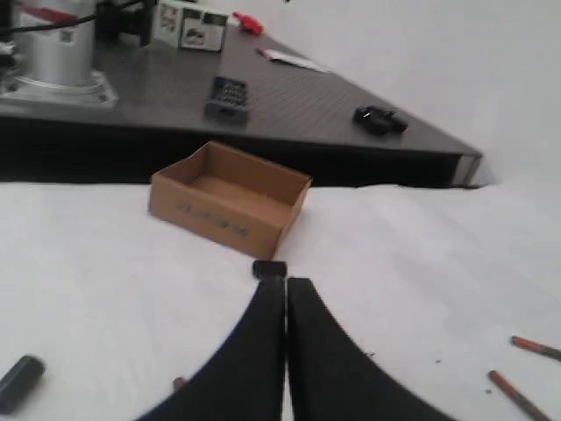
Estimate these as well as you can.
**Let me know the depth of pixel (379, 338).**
Roughly 390 millimetres

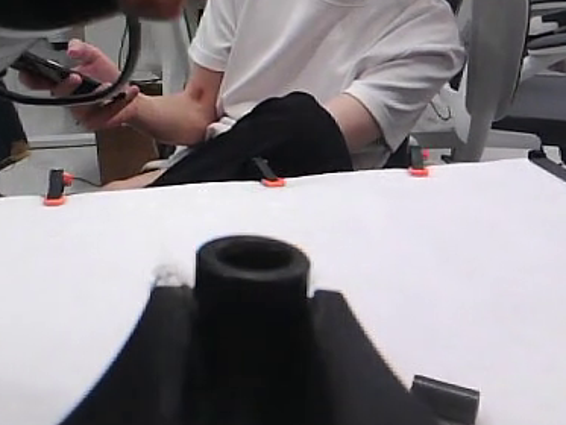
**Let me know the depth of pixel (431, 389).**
Roughly 398 millimetres

